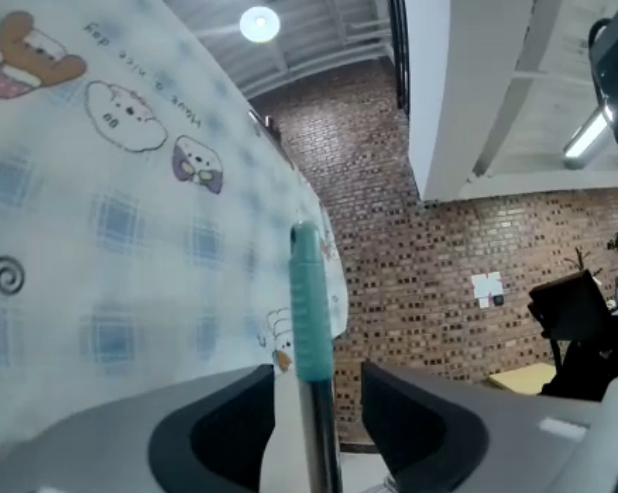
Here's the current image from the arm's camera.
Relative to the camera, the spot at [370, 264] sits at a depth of 2069 mm.
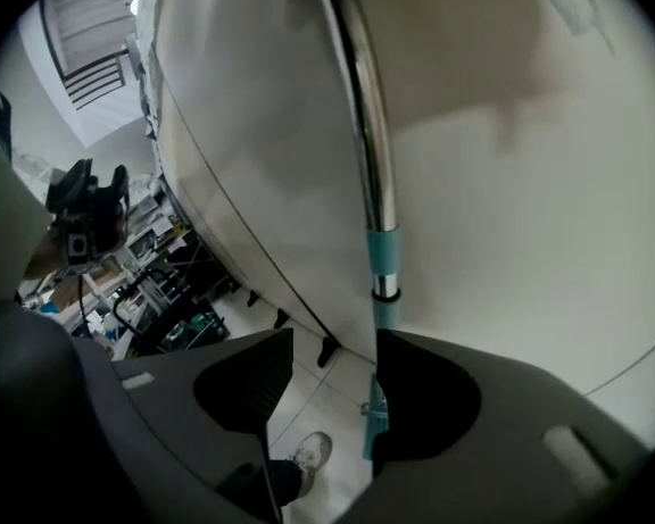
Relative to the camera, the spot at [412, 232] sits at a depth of 179 mm.
